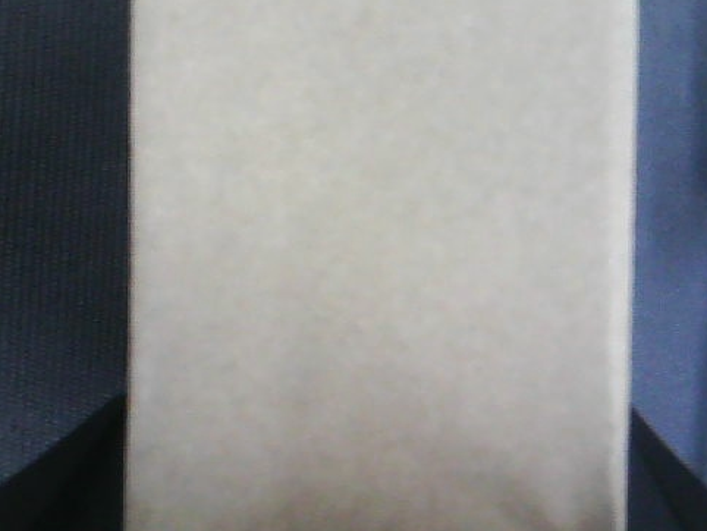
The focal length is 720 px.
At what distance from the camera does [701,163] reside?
34.0 centimetres

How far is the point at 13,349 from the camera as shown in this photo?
22.4cm

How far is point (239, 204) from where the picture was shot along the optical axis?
0.273 ft

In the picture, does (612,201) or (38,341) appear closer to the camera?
(612,201)

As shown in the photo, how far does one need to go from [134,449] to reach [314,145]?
0.040 m

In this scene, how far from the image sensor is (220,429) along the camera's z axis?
0.082m

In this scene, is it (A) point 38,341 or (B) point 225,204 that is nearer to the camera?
(B) point 225,204

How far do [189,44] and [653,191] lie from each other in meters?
0.306

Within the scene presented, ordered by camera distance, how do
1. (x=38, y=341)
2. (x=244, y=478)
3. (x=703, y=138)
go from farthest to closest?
(x=703, y=138)
(x=38, y=341)
(x=244, y=478)

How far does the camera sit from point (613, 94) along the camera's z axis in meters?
0.082

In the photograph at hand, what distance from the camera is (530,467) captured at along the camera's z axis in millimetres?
82

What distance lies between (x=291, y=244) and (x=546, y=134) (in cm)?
3.2

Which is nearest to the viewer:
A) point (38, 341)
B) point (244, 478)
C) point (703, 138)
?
point (244, 478)

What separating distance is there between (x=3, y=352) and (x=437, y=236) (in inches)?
7.26

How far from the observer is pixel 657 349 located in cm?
32.9

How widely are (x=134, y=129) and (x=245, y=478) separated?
0.042m

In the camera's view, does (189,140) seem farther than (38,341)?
No

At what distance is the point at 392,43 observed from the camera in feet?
0.271

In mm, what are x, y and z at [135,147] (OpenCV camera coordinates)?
(-25, -14, 85)

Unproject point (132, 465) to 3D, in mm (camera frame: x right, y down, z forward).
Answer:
(-25, 22, 83)

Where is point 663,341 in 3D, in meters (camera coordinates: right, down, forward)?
(0.131, 0.032, 0.310)

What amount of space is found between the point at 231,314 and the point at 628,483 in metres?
0.051

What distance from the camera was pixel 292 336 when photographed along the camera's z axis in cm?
8.3
